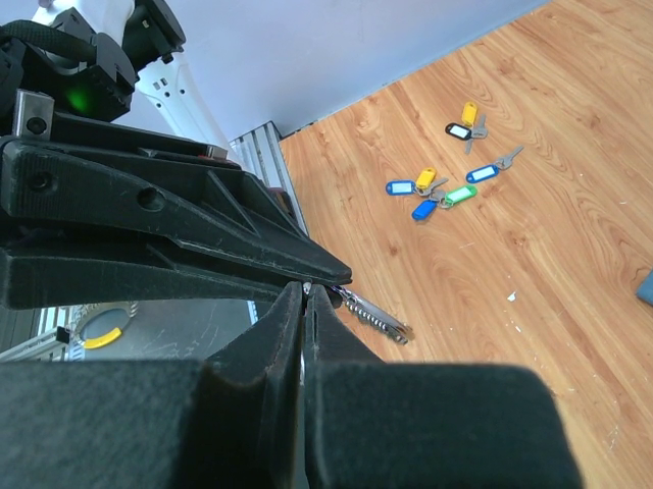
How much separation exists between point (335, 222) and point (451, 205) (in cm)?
18.7

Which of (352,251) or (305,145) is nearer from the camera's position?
(352,251)

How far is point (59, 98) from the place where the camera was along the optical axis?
22.9 centimetres

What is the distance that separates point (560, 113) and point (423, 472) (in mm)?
718

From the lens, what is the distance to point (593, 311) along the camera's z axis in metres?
0.464

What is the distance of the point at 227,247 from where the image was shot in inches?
5.87

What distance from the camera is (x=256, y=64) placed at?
74.1 cm

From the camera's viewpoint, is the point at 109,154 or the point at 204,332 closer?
the point at 109,154

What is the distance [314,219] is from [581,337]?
41.5 centimetres

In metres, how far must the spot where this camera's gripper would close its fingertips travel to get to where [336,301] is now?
0.016

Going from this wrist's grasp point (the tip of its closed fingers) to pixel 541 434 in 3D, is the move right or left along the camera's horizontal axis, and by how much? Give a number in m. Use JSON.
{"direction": "right", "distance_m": 0.023}

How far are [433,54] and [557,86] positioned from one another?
27.4cm

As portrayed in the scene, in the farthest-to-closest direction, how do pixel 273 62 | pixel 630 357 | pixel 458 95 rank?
1. pixel 273 62
2. pixel 458 95
3. pixel 630 357

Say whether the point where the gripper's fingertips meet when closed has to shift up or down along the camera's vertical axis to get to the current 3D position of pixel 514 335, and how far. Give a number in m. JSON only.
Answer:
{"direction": "down", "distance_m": 0.095}

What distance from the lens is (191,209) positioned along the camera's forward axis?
5.70 inches

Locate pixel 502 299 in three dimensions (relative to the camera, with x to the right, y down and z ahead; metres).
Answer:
(0.230, 0.073, 0.508)

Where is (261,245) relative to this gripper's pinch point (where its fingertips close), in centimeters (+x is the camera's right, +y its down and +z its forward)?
(-1.7, -1.8, 0.3)

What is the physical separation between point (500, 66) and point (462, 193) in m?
0.281

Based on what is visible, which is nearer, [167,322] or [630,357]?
[630,357]

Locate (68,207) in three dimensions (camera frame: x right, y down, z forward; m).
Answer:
(-0.083, -0.011, 0.129)

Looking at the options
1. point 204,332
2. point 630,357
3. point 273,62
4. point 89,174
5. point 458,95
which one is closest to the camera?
point 89,174

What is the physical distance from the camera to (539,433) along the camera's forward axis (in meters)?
0.030

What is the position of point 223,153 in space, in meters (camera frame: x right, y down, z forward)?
(-0.049, -0.044, 0.196)

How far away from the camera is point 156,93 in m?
0.457

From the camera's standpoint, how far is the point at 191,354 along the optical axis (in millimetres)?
635

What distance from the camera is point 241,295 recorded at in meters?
0.155

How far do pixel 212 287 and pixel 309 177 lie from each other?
598mm
